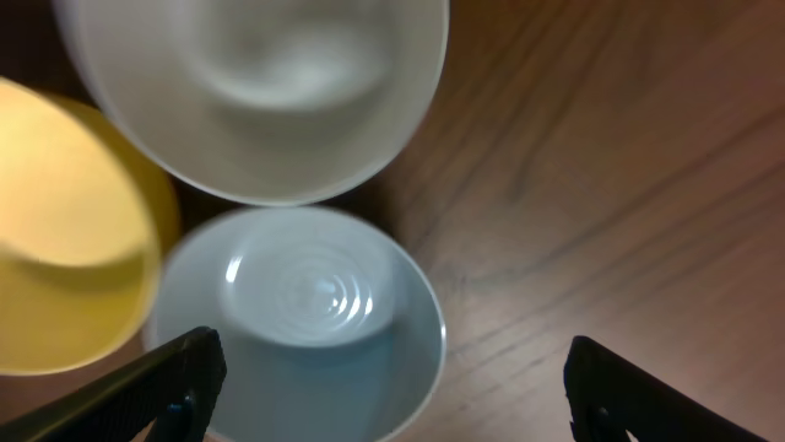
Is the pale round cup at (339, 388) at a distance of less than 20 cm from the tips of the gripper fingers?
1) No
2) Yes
2) Yes
